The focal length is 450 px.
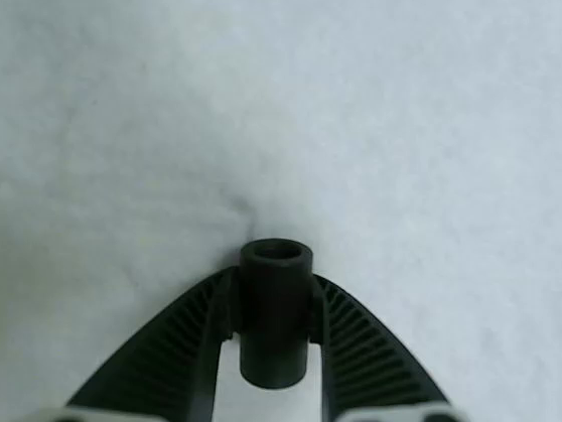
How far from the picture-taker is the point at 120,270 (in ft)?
0.509

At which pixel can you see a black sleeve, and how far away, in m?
[276, 312], 0.127 m

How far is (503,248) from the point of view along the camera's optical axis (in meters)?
0.165

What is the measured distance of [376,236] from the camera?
0.525ft

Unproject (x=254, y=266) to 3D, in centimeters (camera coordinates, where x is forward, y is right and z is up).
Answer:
(12.4, -0.7, -1.5)

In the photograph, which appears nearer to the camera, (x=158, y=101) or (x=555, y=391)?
(x=158, y=101)

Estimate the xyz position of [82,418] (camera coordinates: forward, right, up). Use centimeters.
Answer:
(7.6, -3.3, -3.5)

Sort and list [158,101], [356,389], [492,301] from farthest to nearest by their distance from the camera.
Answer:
[492,301], [158,101], [356,389]

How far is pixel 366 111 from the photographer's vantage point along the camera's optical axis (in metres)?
0.151

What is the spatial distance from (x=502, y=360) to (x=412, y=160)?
87 millimetres

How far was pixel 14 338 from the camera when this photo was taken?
0.155m

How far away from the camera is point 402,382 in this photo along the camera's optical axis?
3.57 inches

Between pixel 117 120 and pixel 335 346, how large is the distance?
9.8cm

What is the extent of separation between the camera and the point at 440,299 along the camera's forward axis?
0.167 meters

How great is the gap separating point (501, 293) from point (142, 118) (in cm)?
14.2

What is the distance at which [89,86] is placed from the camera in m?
0.143

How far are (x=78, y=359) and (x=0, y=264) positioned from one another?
0.133 ft
